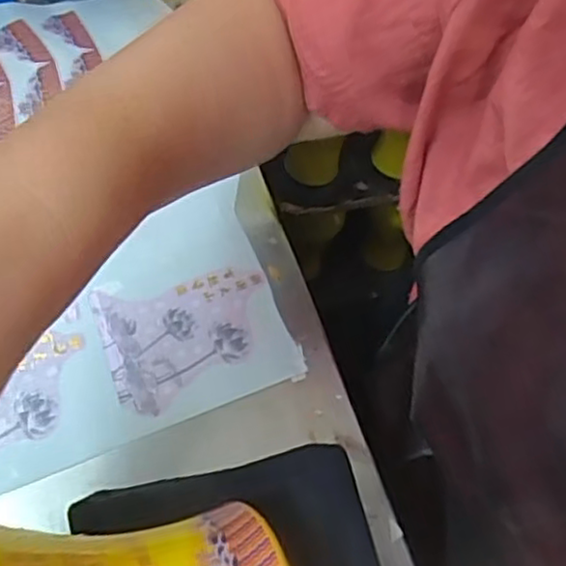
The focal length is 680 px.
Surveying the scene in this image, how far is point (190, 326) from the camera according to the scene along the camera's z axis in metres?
0.421

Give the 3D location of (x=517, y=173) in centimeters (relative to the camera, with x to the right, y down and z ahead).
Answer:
(8.9, -4.3, 26.6)

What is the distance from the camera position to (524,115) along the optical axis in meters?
0.253

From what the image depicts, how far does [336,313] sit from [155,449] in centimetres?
65.1

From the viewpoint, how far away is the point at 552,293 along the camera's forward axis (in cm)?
24.1

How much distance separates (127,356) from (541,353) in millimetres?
243

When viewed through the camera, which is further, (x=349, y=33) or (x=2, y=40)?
(x=2, y=40)

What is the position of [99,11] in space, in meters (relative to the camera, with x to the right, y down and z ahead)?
(-0.167, -0.248, 0.582)

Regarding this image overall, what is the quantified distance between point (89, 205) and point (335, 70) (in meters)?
0.142

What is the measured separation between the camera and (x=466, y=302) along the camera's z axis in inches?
11.17

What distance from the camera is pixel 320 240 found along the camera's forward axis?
0.964 meters

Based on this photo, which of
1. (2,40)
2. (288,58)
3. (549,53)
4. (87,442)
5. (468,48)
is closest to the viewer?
(549,53)

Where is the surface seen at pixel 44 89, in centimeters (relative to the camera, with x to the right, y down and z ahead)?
(-18.8, -15.3, 50.8)

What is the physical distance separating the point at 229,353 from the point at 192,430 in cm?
5.0

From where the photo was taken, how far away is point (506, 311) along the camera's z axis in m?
0.262

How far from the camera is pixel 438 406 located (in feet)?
1.036

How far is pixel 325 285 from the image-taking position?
105.8 cm

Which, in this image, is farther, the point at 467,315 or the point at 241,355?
the point at 241,355

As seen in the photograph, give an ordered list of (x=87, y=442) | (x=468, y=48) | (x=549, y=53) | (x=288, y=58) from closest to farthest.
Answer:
(x=549, y=53)
(x=468, y=48)
(x=288, y=58)
(x=87, y=442)

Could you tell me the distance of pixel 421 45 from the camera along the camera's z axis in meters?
0.280

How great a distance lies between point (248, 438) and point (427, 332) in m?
0.133

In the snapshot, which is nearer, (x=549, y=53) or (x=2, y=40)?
(x=549, y=53)

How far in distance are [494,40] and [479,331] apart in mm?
113
